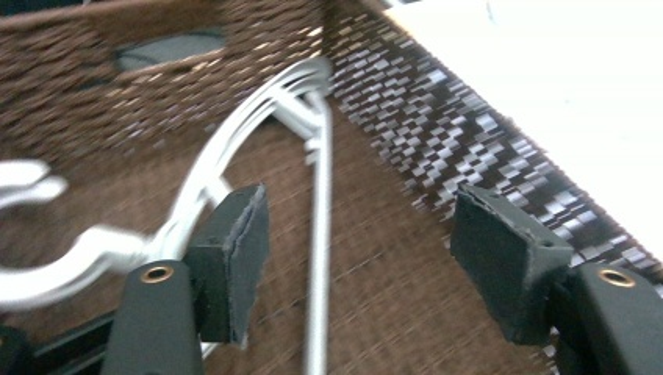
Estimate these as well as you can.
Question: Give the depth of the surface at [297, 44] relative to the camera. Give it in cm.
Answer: about 30.3cm

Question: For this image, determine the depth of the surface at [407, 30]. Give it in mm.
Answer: about 217mm

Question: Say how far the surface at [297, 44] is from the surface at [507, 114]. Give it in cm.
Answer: about 19.7cm

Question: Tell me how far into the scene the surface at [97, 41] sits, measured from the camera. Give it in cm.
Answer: about 21.9cm

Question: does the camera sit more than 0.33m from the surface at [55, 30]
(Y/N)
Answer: N

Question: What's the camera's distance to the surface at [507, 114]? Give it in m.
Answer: about 0.178m

